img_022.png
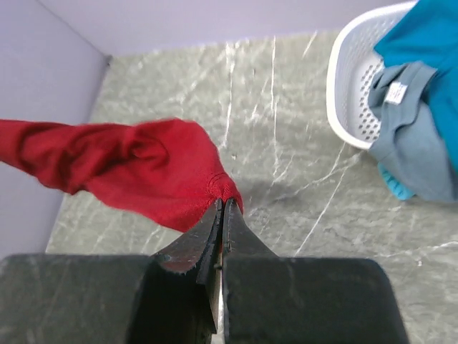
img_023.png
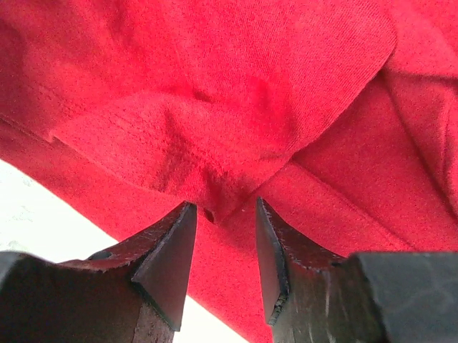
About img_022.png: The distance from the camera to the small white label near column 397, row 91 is 38.4 cm.
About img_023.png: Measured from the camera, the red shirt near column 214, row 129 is 12.7 cm away.
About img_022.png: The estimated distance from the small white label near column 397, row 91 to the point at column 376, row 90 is 3.4 cm.
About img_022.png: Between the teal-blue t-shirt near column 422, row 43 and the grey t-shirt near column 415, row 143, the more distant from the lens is the teal-blue t-shirt.
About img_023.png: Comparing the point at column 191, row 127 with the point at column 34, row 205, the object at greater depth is the point at column 34, row 205.
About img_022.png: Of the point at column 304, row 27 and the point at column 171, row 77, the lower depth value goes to the point at column 304, row 27.
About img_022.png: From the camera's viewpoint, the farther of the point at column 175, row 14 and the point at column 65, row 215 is the point at column 65, row 215.
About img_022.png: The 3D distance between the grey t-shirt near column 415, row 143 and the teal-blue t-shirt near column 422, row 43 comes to 18.0 cm.
